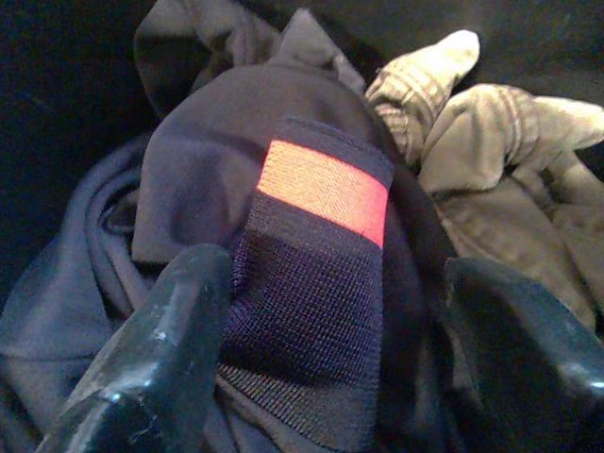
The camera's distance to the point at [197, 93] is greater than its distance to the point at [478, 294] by 2 in.
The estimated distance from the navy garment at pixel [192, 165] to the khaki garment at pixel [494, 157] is 4 in.
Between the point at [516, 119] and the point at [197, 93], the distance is 5 in.
